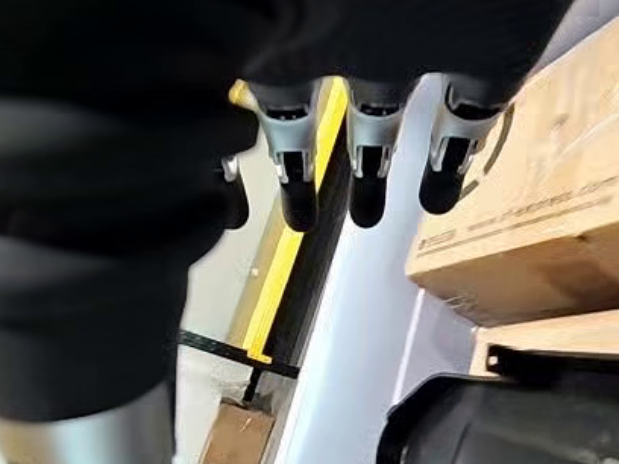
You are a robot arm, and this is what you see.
farther item, the spot at pixel (475, 382) vs the spot at pixel (134, 366) ... the spot at pixel (475, 382)
depth of the spot at pixel (340, 448) ... 322 millimetres
camera depth of the spot at pixel (509, 311) ... 310 millimetres
depth at the spot at pixel (458, 313) ... 347 millimetres
the spot at pixel (153, 354) camera depth ... 62 millimetres
lens-to-spot at pixel (565, 258) distance ... 238 millimetres
